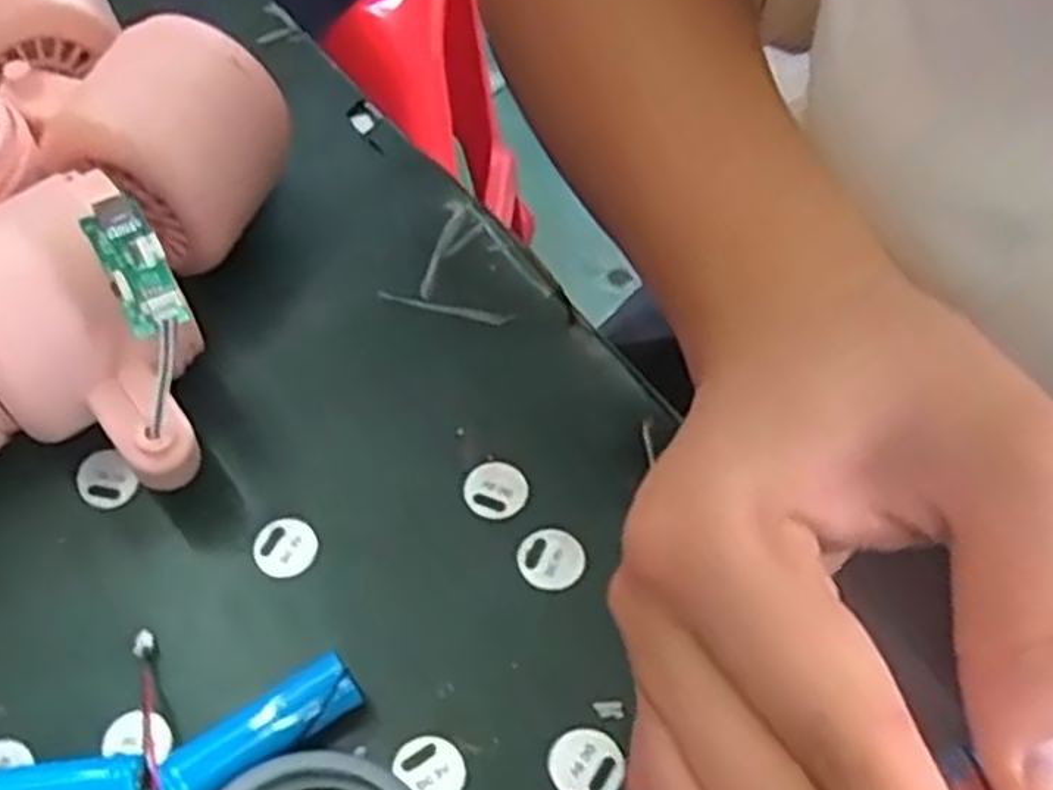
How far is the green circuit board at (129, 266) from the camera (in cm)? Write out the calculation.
Edges: (103, 199), (166, 328)
True size ≈ 3.3 cm
Apparent size = √((166 - 103)² + (328 - 199)²) = 144 px
Focal length ≈ 1010 px
Distance = focal length · true size / apparent size = 1010 · 3.3 / 144 = 23.1 cm
